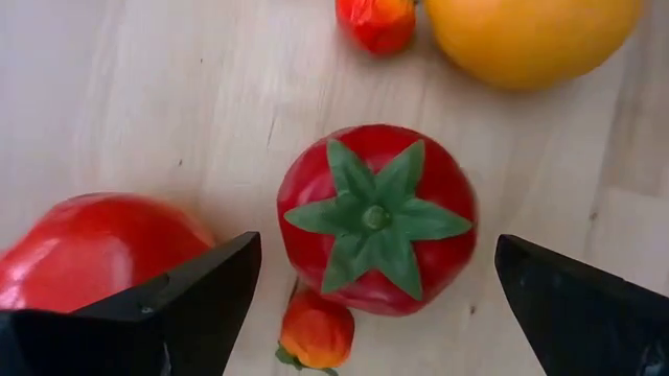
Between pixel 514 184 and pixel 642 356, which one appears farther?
pixel 514 184

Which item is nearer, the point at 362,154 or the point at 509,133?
the point at 362,154

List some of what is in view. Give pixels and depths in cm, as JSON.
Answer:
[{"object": "red tomato", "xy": [376, 219], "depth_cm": 8.9}]

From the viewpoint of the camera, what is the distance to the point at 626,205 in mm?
167

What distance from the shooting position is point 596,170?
0.165m

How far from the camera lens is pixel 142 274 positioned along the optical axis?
103 millimetres

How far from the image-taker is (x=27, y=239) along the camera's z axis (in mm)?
103

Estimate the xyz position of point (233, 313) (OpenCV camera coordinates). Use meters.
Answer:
(-0.027, 0.032, 0.089)

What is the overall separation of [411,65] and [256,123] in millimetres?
76

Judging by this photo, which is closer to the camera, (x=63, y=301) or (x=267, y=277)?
(x=63, y=301)

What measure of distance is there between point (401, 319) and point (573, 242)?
0.093 metres

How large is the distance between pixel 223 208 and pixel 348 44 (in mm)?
94

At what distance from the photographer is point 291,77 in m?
0.152

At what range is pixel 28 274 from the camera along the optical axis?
9.7 centimetres

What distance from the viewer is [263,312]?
157 millimetres

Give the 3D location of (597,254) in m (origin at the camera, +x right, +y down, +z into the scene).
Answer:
(0.130, 0.031, 0.167)

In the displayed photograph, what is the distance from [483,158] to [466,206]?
0.073 m

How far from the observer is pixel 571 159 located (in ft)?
0.537
